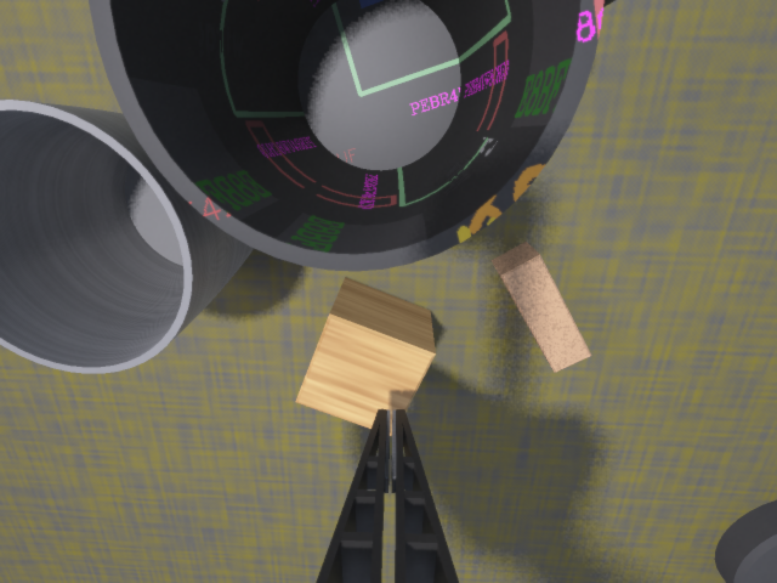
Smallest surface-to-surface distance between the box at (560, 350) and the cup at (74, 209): 10.9 cm
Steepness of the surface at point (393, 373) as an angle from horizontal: 0 deg
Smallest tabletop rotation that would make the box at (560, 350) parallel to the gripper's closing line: 57 deg
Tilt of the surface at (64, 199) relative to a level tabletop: 85 deg
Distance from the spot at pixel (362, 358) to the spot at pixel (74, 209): 13.2 cm
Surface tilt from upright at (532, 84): 2 deg
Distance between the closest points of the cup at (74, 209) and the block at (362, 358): 4.1 cm
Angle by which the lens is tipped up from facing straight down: 21 deg
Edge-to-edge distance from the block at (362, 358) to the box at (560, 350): 3.9 cm
